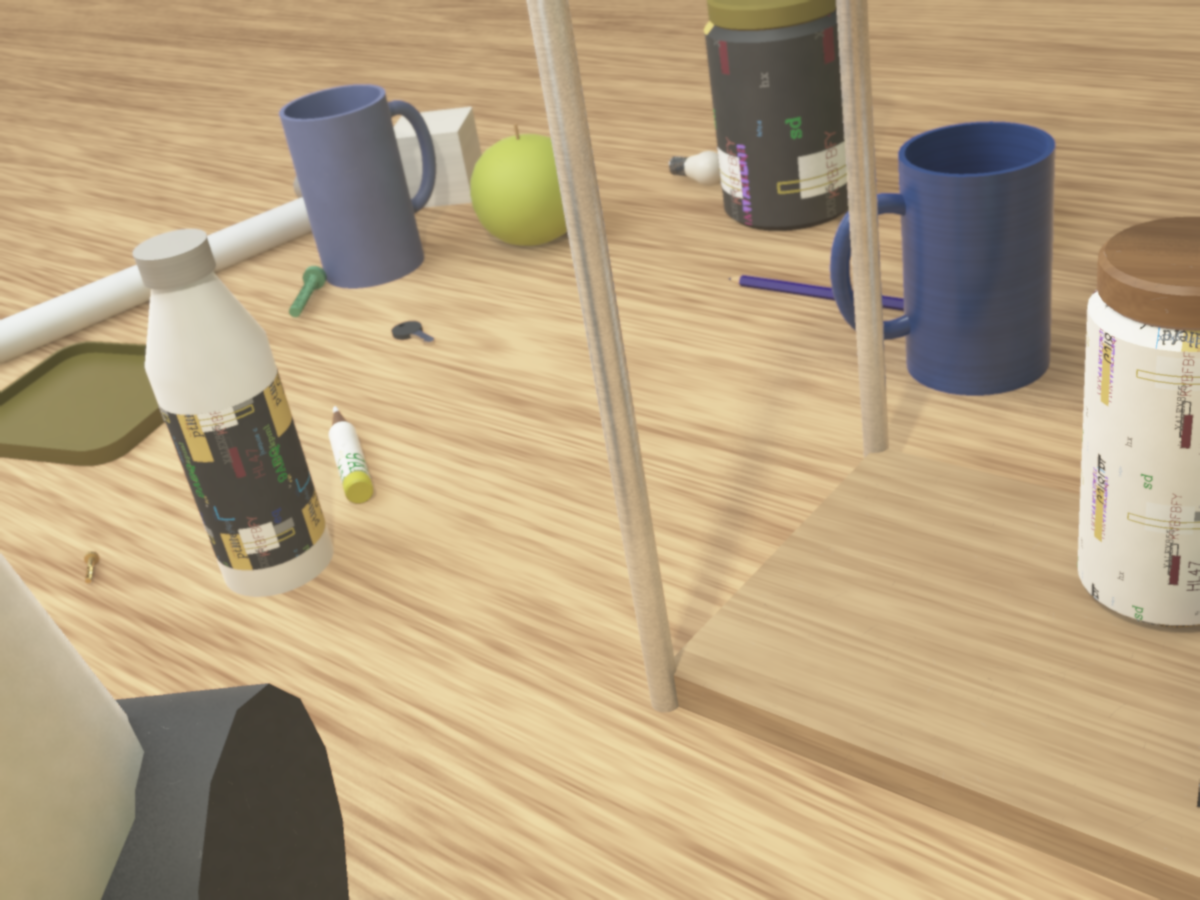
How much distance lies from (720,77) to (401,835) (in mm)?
526

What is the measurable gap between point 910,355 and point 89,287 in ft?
1.781

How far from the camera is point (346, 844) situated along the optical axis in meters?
0.475

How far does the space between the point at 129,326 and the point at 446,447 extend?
1.036 feet

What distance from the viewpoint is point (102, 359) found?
2.790 ft

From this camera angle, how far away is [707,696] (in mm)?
493

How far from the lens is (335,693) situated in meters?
0.545

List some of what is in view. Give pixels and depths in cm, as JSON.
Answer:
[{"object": "bolt", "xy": [90, 561], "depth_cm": 64.8}, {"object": "mug", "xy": [359, 182], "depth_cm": 85.4}]

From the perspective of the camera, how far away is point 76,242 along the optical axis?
1.053 m

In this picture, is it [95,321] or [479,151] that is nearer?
[95,321]

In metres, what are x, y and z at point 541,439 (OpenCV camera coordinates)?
(-0.030, -0.005, 0.690)

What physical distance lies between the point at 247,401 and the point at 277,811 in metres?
0.267

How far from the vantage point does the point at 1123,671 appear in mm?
466

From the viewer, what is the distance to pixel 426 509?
0.651 metres

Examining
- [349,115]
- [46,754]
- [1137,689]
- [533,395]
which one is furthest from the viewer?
[349,115]

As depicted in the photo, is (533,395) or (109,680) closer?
(109,680)

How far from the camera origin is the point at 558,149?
39.4 centimetres

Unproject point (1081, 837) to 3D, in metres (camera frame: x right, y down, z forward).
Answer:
(0.147, 0.118, 0.413)
